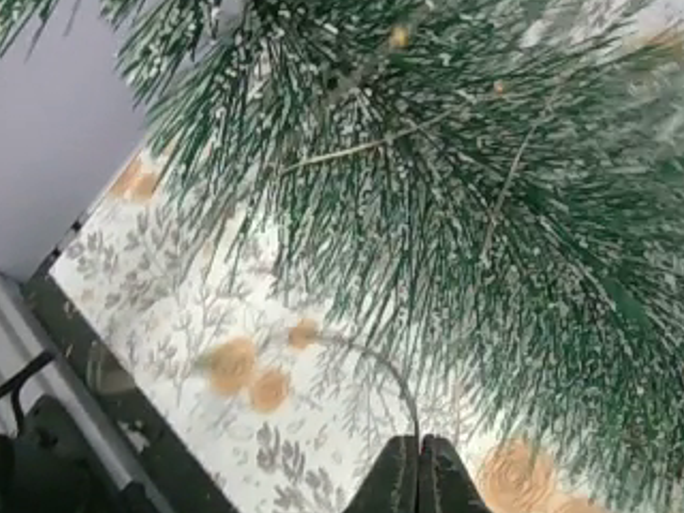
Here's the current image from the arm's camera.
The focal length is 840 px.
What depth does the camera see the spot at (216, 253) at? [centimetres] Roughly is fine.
60 cm
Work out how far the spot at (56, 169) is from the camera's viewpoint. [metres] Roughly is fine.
0.79 m
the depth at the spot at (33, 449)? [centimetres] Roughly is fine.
53 cm
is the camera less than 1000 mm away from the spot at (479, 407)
yes
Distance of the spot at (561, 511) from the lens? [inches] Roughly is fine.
14 in
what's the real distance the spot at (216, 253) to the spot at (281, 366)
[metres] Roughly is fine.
0.12 m
